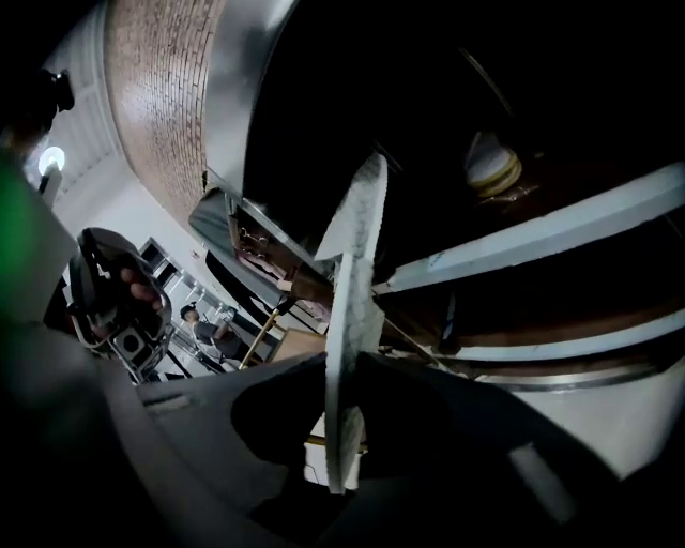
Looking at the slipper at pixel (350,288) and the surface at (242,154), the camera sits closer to the slipper at pixel (350,288).
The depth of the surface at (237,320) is 251 cm.
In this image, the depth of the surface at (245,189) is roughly 17 cm.
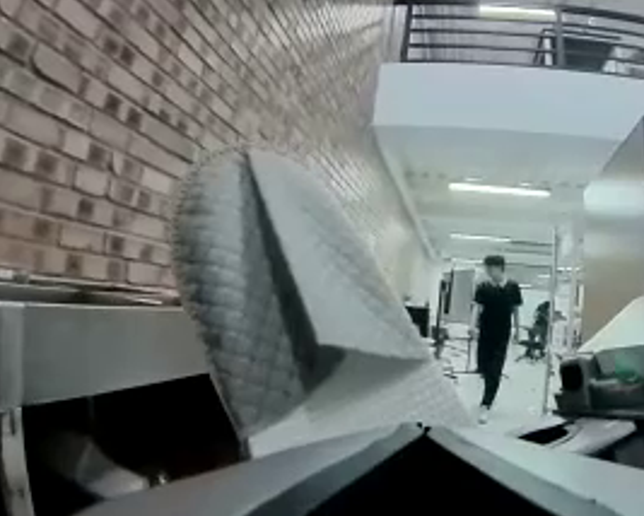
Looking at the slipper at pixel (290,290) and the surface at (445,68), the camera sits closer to the slipper at pixel (290,290).
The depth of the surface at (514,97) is 248 cm.
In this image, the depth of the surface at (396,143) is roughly 312 cm.
